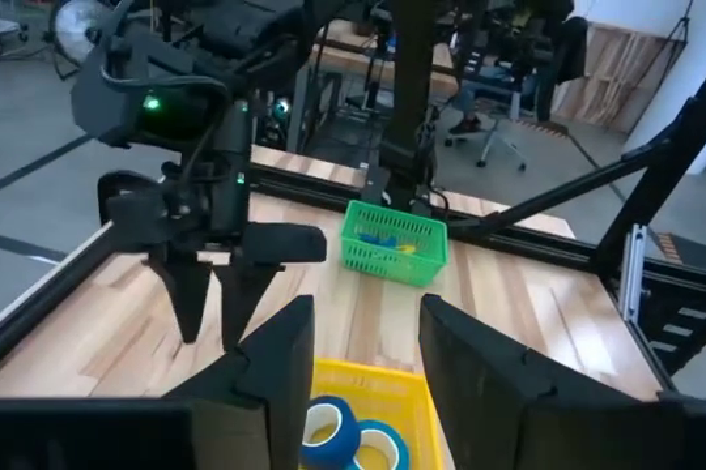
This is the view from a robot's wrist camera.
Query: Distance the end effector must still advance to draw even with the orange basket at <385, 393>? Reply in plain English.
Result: Roughly 9.4 inches ahead of the tips.
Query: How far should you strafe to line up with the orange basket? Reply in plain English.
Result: About 1.6 inches to the right, I think.
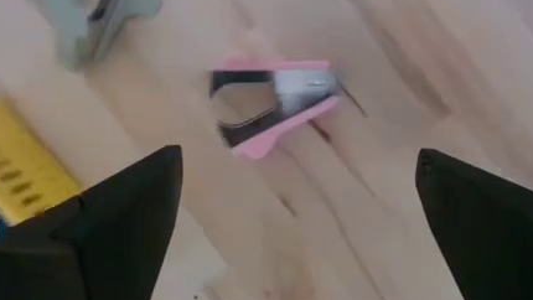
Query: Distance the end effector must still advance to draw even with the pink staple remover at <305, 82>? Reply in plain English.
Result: Roughly 2.6 inches ahead of the tips.
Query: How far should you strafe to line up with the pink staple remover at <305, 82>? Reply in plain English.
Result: About 0.3 inches to the right, I think.
